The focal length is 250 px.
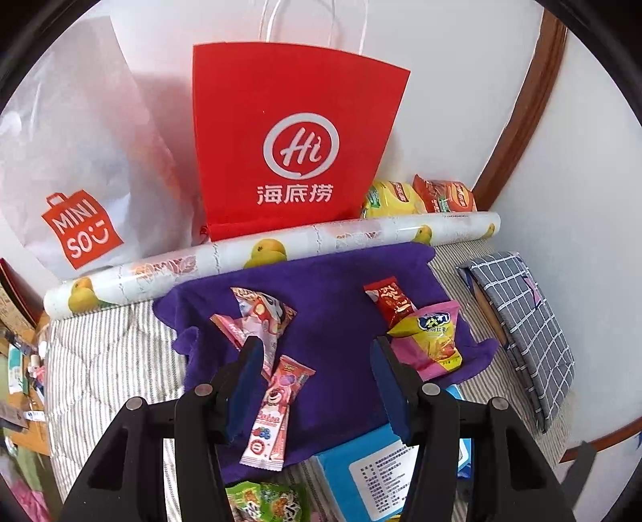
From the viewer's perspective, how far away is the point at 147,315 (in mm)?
251

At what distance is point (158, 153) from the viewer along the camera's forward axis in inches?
8.16

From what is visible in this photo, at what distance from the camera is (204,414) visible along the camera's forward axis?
0.064 m

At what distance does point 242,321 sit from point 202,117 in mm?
197

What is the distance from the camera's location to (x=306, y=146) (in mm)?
239

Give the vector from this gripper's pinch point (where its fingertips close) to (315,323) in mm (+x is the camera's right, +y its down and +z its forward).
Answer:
(-2, 17, 156)

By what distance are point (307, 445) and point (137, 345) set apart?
21.8 cm

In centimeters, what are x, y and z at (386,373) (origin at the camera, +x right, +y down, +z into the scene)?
(2.9, 3.9, 9.3)

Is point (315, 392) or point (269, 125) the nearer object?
point (269, 125)

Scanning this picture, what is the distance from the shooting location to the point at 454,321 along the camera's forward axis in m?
0.240

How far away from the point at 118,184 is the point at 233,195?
136 millimetres

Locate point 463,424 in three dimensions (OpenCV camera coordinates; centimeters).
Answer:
(4.9, 4.9, 6.2)

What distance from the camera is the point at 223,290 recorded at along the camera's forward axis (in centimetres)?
26.6

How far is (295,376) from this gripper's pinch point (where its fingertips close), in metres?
0.113

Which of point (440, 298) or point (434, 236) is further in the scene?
point (434, 236)

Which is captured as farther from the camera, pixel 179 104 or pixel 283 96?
pixel 179 104

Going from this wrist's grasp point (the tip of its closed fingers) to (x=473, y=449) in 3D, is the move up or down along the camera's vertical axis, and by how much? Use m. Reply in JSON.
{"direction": "down", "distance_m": 0.026}

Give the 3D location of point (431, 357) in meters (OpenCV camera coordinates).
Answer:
(0.124, 0.084, 0.236)

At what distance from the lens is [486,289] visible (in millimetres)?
336

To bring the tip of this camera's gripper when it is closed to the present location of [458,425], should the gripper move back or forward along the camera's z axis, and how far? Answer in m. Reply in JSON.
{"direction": "back", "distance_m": 0.075}

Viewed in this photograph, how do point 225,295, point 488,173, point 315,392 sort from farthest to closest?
1. point 488,173
2. point 225,295
3. point 315,392

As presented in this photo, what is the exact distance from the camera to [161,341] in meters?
0.238

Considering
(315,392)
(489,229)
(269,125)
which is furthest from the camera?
(489,229)

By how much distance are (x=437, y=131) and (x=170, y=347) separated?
0.587m

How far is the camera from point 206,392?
0.240 feet

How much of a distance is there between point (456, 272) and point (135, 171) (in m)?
0.497

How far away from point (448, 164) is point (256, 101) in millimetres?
495
